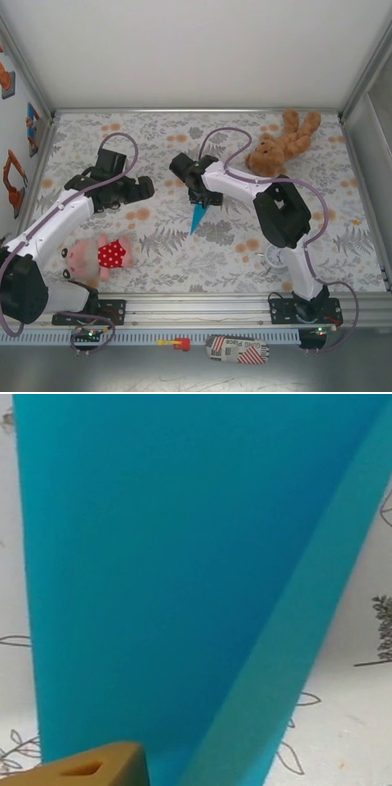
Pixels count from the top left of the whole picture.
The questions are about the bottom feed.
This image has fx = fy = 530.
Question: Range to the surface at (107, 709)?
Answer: 4.5 inches.

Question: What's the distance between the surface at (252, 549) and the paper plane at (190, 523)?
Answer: 0.5 inches.

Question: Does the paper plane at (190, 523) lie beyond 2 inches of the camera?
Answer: Yes.

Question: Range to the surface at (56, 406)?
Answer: 4.2 inches.

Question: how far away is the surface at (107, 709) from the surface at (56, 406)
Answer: 2.4 inches.

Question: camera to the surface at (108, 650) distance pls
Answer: 4.4 inches.

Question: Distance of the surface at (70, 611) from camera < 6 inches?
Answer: Yes.

